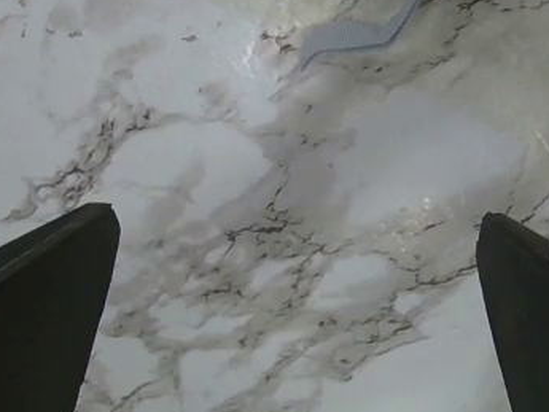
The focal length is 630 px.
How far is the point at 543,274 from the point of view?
0.338ft

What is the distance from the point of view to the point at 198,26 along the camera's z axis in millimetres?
262

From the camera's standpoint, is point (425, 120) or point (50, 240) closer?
point (50, 240)

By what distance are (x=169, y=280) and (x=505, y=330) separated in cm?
20.7

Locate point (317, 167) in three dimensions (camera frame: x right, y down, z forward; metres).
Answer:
(0.019, -0.017, 0.270)

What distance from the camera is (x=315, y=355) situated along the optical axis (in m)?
0.302

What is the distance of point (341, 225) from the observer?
0.904 feet

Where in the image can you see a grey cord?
(374, 29)

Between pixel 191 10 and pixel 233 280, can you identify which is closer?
pixel 191 10

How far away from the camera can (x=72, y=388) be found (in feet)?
0.430

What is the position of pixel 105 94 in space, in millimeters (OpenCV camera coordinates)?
(-76, -51, 284)

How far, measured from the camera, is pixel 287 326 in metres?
0.301

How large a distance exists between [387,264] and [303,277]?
3.9 centimetres

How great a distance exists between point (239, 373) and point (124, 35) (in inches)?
6.68

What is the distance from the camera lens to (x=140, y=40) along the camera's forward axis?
0.887ft

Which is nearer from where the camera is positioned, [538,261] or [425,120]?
[538,261]

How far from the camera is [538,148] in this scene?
24.2 centimetres

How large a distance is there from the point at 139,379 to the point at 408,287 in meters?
0.150
